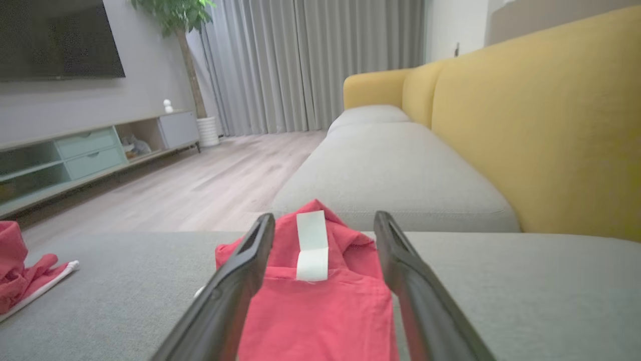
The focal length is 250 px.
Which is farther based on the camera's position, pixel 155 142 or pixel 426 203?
pixel 155 142

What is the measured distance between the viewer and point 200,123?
2.966 m

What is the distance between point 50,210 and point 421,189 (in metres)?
2.406

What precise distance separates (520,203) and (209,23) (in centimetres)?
409.0

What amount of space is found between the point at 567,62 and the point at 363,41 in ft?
10.276

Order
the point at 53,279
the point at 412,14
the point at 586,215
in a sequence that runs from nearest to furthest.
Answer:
the point at 53,279 < the point at 586,215 < the point at 412,14

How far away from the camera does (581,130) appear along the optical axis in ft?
1.240

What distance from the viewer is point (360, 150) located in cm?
84.5

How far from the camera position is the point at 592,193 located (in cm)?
39.0

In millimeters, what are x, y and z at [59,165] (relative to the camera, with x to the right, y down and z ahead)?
(-1753, -232, 1577)

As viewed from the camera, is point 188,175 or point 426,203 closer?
point 426,203

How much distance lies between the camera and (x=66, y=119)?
1834mm

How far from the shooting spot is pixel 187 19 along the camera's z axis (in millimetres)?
2618

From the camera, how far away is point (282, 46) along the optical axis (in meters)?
3.198

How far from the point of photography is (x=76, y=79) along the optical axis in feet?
6.210

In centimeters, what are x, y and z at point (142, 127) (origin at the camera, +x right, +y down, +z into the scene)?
(-172.5, -70.5, 235.1)

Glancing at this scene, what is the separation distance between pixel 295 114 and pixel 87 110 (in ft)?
7.415
